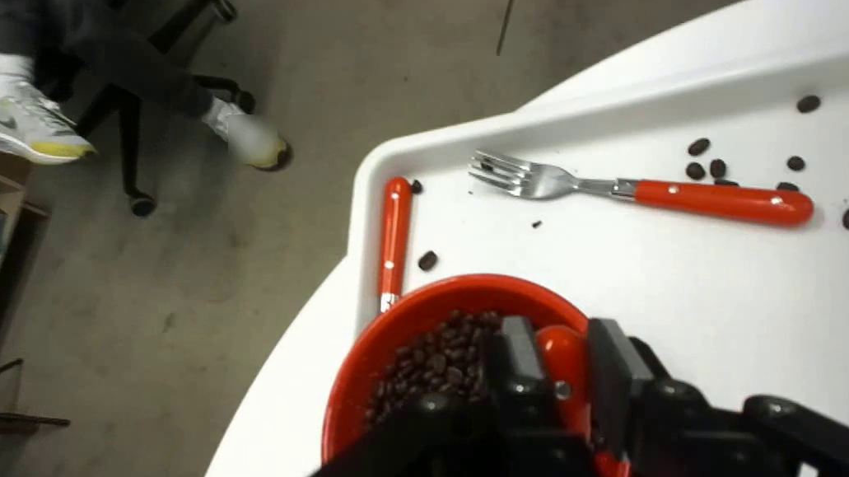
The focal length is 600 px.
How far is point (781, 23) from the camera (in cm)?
35.5
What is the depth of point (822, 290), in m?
0.296
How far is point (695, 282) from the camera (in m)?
0.324
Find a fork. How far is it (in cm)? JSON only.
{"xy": [533, 180], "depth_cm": 38.1}
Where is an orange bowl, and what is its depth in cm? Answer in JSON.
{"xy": [510, 296], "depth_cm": 29.8}
